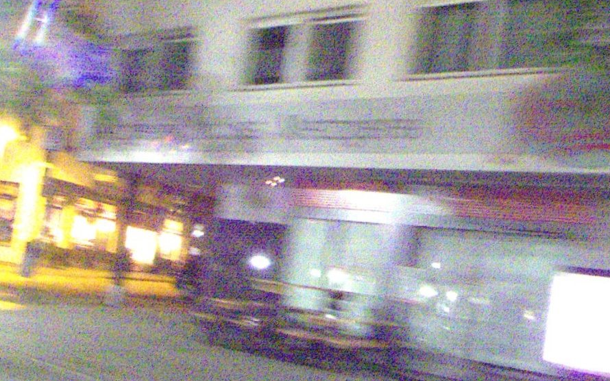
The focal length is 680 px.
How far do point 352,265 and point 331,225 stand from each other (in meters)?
0.95

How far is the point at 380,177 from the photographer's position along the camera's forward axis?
11.2m

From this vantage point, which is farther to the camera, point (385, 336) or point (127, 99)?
point (127, 99)

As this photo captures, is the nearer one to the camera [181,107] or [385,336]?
[385,336]

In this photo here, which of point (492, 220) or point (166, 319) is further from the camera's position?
point (166, 319)

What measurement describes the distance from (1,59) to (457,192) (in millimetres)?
7984

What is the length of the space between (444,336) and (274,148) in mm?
4540

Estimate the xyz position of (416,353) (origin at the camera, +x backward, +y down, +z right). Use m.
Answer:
(-11.18, 2.65, 1.87)

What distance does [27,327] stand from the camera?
36.1ft

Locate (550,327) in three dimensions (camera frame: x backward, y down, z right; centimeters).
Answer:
(-1007, 205, 384)

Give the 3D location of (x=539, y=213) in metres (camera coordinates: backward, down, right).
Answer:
(-10.23, 0.30, 3.66)

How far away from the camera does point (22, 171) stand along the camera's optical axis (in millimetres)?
38756

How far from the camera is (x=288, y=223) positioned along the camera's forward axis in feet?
44.9

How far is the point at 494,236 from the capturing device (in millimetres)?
10704

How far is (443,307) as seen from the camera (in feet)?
37.5

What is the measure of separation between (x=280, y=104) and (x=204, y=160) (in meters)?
2.12

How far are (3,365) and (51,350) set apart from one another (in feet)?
4.42

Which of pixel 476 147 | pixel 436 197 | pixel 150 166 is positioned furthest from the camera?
pixel 150 166

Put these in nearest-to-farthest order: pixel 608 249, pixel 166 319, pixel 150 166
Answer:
1. pixel 608 249
2. pixel 166 319
3. pixel 150 166

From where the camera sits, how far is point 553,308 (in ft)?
33.1

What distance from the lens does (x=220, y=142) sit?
1396cm

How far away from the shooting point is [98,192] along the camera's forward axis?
41687mm

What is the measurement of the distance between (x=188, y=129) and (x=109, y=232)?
29.8m
